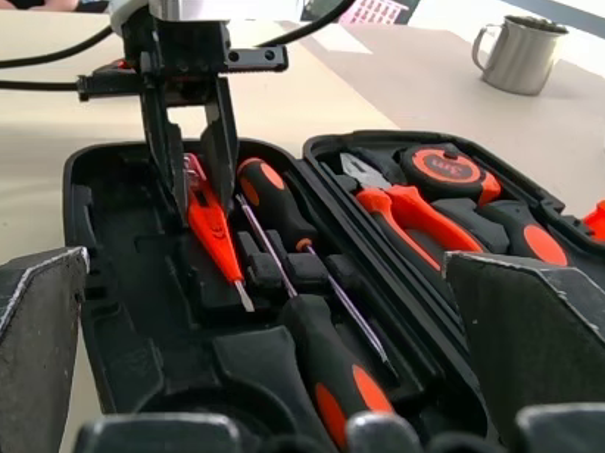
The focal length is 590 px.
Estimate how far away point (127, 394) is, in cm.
21.2
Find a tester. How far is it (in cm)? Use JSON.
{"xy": [214, 231], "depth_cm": 29.3}
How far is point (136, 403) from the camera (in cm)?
21.0
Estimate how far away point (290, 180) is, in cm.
35.4
